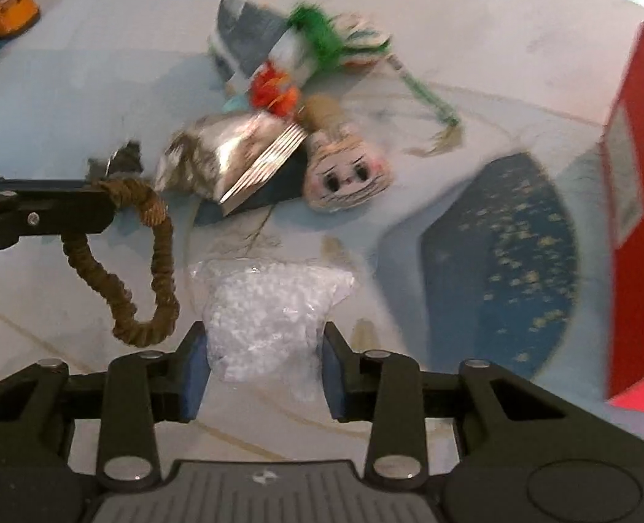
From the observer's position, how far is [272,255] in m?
0.271

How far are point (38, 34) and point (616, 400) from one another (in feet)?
2.345

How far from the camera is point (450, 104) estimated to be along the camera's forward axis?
0.329 m

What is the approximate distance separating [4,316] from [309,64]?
289 millimetres

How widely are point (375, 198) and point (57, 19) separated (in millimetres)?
534

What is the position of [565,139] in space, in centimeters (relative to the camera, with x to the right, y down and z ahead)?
(18.7, -8.7, 30.4)

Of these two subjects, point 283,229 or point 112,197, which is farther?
point 283,229

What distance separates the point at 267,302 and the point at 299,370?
23 millimetres

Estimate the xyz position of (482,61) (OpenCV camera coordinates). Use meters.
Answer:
(0.145, -0.169, 0.356)

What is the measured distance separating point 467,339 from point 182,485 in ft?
0.680

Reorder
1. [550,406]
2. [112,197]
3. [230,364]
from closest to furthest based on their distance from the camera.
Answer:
1. [550,406]
2. [230,364]
3. [112,197]

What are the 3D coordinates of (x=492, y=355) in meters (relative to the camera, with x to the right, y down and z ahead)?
(0.092, 0.050, 0.230)

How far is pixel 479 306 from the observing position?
0.806 feet

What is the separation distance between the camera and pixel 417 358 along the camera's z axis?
23.3 cm

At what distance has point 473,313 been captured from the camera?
244mm

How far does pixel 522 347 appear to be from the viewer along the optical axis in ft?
0.756

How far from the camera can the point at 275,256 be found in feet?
0.890

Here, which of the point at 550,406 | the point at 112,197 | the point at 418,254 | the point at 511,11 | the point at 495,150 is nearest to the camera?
the point at 550,406

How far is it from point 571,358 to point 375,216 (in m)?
0.145

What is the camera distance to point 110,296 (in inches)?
7.33

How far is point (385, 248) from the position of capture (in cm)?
26.9

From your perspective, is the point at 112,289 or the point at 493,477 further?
the point at 112,289
